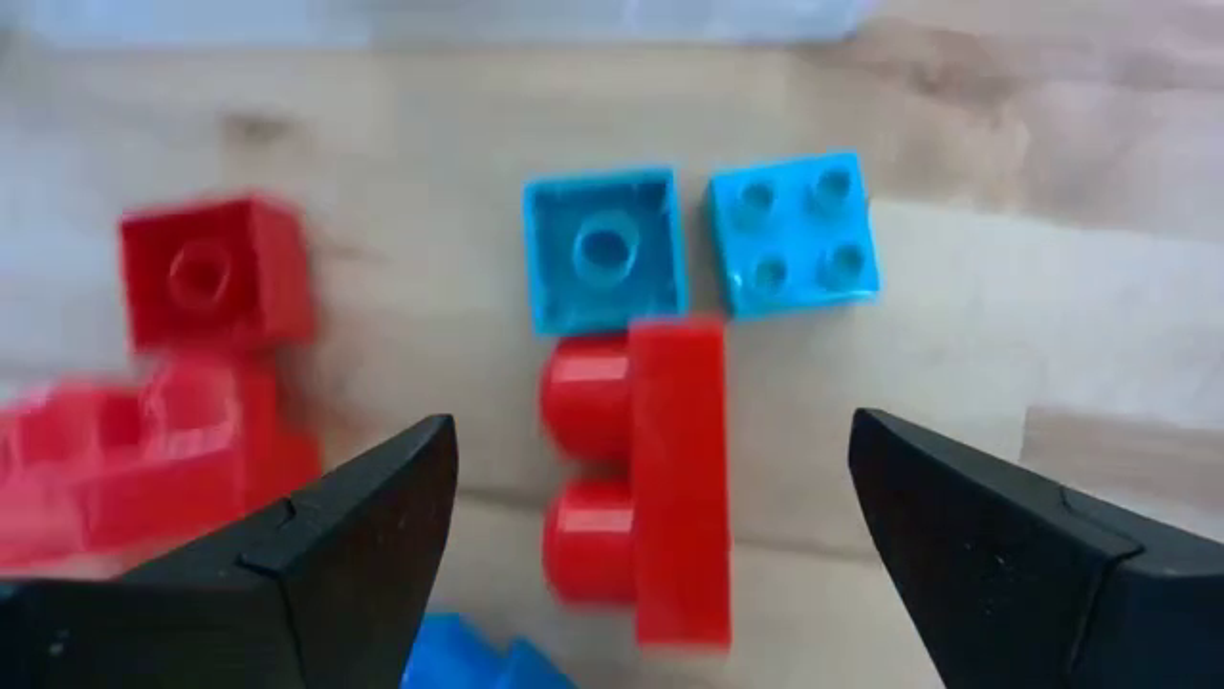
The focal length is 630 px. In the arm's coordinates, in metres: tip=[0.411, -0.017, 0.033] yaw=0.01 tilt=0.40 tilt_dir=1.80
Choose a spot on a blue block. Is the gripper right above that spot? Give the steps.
Blue block: at (601, 219)
Where the gripper would land: (669, 443)
Error right in the picture ≈ -0.015 m
Error up in the picture ≈ 0.045 m
Picture right, in the arm's axes = (cos(yaw), sin(yaw)) = (cos(0.01), sin(0.01)) = (1.000, 0.010)
Picture up, in the arm's axes = (-sin(yaw), cos(yaw)) = (-0.010, 1.000)
Move = error right · picture right + error up · picture up = -0.015 · (1.000, 0.010) + 0.045 · (-0.010, 1.000) = (-0.015, 0.045) m
Target = tip + move = (0.411, -0.017) + (-0.015, 0.045) = (0.396, 0.028) m
Distance to move = √((-0.015)² + 0.045²) = 0.047 m
Lined up (within 0.02 m)? 0.047 ≥ 0.02, so no
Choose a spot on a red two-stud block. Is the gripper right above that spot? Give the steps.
Red two-stud block: at (632, 389)
Where the gripper would land: (669, 443)
Error right in the picture ≈ -0.007 m
Error up in the picture ≈ 0.010 m
Picture right, in the arm's axes = (cos(yaw), sin(yaw)) = (cos(0.01), sin(0.01)) = (1.000, 0.010)
Picture up, in the arm's axes = (-sin(yaw), cos(yaw)) = (-0.010, 1.000)
Move = error right · picture right + error up · picture up = -0.007 · (1.000, 0.010) + 0.010 · (-0.010, 1.000) = (-0.007, 0.010) m
Target = tip + move = (0.411, -0.017) + (-0.007, 0.010) = (0.404, -0.007) m
Distance to move = √((-0.007)² + 0.010²) = 0.012 m
Lined up (within 0.02 m)? 0.012 < 0.02, so yes
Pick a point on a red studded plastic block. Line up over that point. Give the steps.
Red studded plastic block: at (215, 255)
Where the gripper would land: (669, 443)
Error right in the picture ≈ -0.099 m
Error up in the picture ≈ 0.038 m
Picture right, in the arm's axes = (cos(yaw), sin(yaw)) = (cos(0.01), sin(0.01)) = (1.000, 0.010)
Picture up, in the arm's axes = (-sin(yaw), cos(yaw)) = (-0.010, 1.000)
Move = error right · picture right + error up · picture up = -0.099 · (1.000, 0.010) + 0.038 · (-0.010, 1.000) = (-0.099, 0.037) m
Target = tip + move = (0.411, -0.017) + (-0.099, 0.037) = (0.312, 0.020) m
Distance to move = √((-0.099)² + 0.037²) = 0.106 m
Already lined up (within 0.02 m)? 0.106 ≥ 0.02, so no
